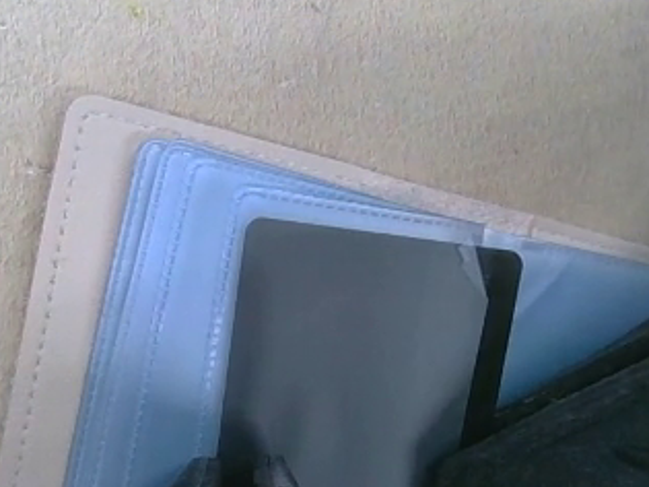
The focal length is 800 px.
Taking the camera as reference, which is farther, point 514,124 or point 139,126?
point 514,124

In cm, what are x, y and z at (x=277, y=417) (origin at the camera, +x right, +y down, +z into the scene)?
(-0.9, 3.5, 15.6)

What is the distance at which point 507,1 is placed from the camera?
0.593 ft

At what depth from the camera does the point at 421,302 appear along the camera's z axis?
0.168 m

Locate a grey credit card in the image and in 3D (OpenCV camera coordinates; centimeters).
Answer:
[355, 353], at (0.6, 2.2, 16.2)

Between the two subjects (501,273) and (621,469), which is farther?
(501,273)

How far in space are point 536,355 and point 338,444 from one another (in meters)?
0.051

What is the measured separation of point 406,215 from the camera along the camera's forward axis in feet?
0.556

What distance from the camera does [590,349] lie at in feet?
0.613

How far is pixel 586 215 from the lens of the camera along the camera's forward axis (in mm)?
192

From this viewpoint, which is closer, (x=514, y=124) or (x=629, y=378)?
(x=629, y=378)

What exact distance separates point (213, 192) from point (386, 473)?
2.67 inches

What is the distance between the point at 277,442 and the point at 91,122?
0.229 ft

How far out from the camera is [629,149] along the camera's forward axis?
197 mm

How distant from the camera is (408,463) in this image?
0.548 ft

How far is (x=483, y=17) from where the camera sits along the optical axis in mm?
178

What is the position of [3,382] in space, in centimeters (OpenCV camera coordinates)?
(-5.8, 2.5, 14.0)

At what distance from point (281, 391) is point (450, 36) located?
82 mm
